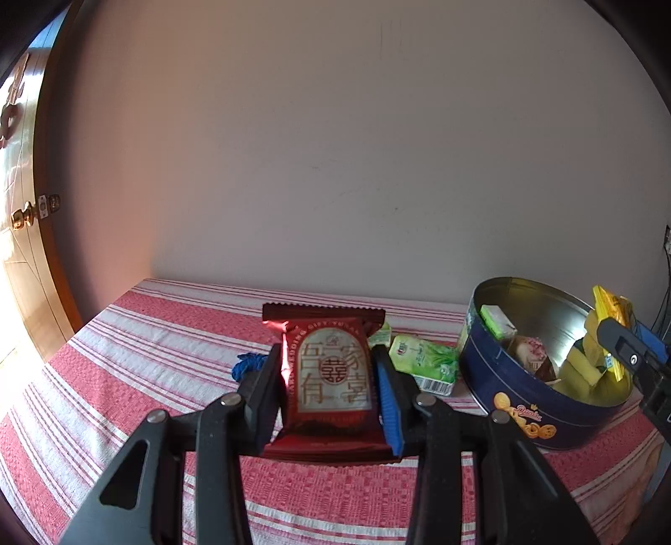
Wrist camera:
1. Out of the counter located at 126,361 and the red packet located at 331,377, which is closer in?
red packet
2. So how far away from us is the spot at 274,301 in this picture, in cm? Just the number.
36.7
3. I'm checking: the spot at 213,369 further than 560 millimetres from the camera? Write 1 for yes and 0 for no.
0
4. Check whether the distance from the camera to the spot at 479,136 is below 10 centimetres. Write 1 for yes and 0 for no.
0
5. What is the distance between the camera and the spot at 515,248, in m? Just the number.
0.325
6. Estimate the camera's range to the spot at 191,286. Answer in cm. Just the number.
39.9
